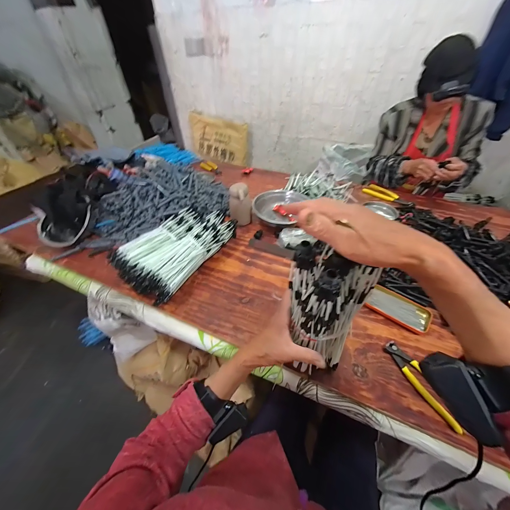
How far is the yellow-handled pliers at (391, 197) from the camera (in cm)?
95.4
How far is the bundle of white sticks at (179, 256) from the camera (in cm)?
69.4
